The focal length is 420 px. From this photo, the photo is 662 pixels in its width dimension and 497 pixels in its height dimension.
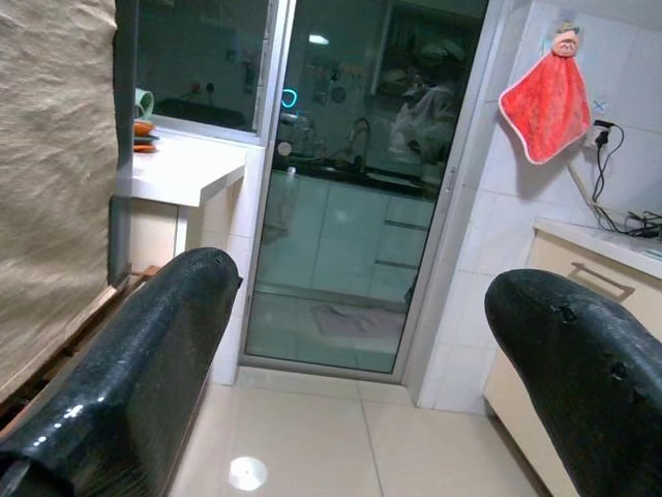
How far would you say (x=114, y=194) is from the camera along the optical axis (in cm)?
48.4

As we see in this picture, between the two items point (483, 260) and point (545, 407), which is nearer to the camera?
point (545, 407)

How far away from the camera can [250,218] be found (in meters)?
1.217

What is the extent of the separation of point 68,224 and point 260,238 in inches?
34.07

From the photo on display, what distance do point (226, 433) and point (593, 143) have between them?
4.249ft

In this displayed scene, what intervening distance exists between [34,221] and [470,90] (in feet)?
3.921

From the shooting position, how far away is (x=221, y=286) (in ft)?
0.300

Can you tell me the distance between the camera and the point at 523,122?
1.113 meters

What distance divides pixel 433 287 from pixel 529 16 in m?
0.814

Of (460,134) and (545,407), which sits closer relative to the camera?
(545,407)

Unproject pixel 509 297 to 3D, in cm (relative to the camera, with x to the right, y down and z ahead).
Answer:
(4.1, 1.2, 9.2)

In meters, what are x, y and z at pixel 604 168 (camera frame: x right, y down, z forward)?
(0.791, -0.215, 1.170)

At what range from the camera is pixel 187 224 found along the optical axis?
0.739 metres

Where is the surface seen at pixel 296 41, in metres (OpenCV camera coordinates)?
(-0.082, -0.579, 1.193)

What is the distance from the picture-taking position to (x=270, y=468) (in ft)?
3.541

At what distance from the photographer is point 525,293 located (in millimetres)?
87

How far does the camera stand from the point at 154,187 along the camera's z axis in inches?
27.45

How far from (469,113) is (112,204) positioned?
3.540ft

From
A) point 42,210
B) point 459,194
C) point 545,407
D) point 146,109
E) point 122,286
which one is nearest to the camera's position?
point 545,407

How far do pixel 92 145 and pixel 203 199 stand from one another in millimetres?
314

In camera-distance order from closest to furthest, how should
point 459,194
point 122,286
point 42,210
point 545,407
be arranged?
point 545,407 < point 42,210 < point 122,286 < point 459,194

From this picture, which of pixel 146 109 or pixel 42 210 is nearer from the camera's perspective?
pixel 42 210

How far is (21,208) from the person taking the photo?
1.093 feet
